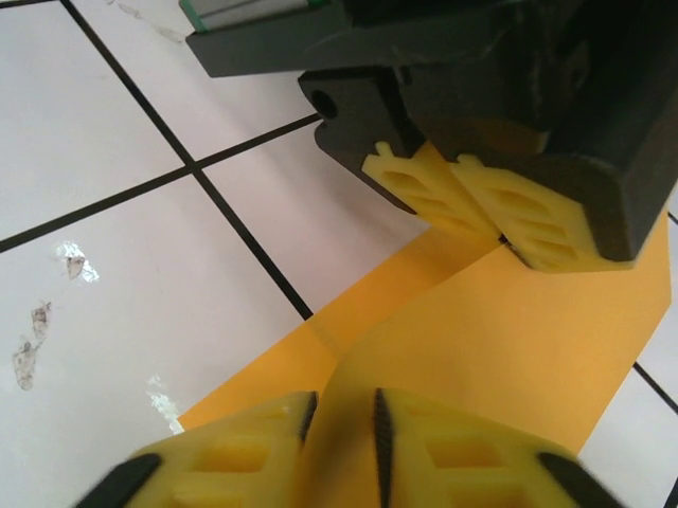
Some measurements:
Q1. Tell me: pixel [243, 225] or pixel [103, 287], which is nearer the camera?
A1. pixel [103, 287]

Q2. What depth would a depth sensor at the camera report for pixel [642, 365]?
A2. ~0.171 meters

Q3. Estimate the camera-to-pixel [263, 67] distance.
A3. ~0.072 meters

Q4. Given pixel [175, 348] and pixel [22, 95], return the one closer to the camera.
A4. pixel [175, 348]

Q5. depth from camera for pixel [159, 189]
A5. ~0.146 meters

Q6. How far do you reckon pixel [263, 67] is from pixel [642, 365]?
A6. ~0.188 meters

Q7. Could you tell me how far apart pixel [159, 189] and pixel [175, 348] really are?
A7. ~0.057 meters

